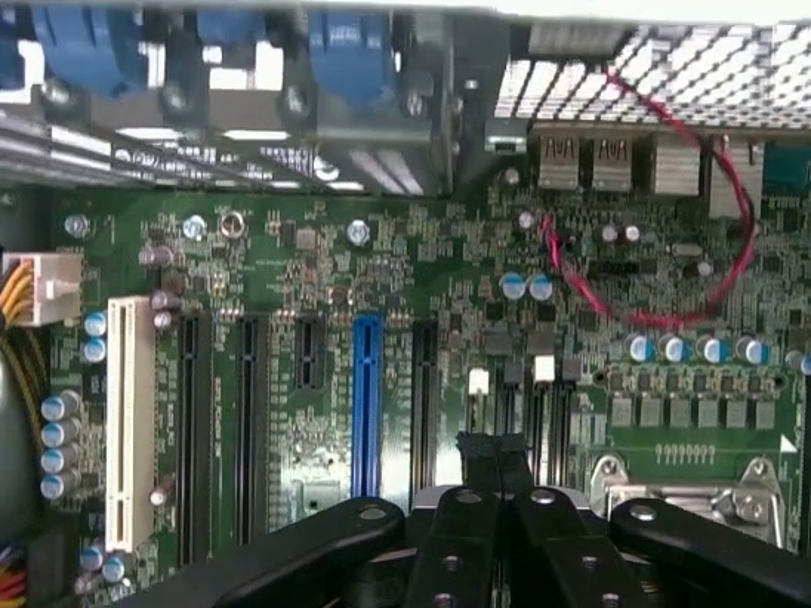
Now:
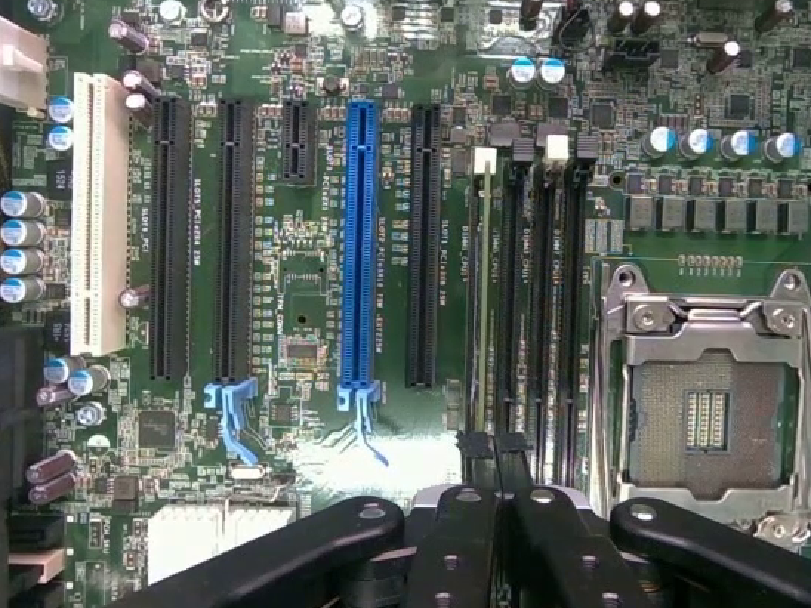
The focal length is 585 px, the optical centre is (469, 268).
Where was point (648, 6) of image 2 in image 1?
[629, 231]
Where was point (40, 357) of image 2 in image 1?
[77, 546]
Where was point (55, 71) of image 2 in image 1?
[88, 281]
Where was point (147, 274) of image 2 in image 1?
[173, 464]
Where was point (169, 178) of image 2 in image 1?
[193, 388]
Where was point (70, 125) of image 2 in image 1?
[104, 338]
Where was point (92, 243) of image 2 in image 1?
[125, 448]
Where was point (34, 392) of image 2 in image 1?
[72, 582]
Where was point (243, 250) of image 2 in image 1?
[260, 444]
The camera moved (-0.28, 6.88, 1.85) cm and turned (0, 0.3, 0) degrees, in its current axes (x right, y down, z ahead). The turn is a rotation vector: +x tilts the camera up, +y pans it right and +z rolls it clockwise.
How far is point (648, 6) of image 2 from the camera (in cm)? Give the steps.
Same point in image 1: (629, 231)
Lens distortion: small
With the camera's turn undone = (629, 231) rotated by (0, -0.3, 0) degrees = (626, 231)
Disparity in y = 231 - 6 = 225 px
Pixels from centre = 231 - 268 = -37 px
Depth = (focal length · move down - pixels from centre · move ahead) / disparity = (585 · 6.88 - (-37) · 1.85) / 225 = (4024.8 - (-68.45)) / 225 = 4093.25 / 225 = 18.2 cm
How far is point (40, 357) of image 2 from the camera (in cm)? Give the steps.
Same point in image 1: (77, 546)
Lens distortion: small
With the camera's turn undone = (77, 546) rotated by (0, -0.3, 0) degrees = (73, 547)
Disparity in y = 547 - 357 = 190 px
Pixels from centre = 547 - 268 = 279 px
Depth = (focal length · move down - pixels from centre · move ahead) / disparity = (585 · 6.88 - 279 · 1.85) / 190 = (4024.8 - 516.15) / 190 = 3508.65 / 190 = 18.5 cm
